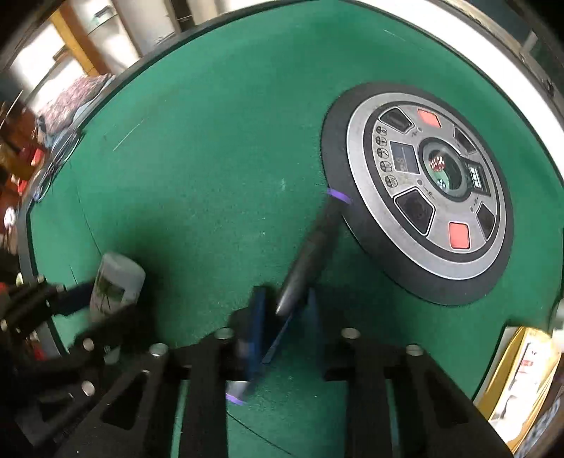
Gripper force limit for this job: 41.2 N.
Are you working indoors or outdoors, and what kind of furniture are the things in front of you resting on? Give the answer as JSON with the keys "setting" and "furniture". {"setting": "indoors", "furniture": "table"}
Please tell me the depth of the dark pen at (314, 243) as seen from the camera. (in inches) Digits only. 5.1
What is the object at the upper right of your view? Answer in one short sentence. It is a round grey and black electronic device with buttons and small displays.
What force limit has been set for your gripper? 41.2 N
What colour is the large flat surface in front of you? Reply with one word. Green
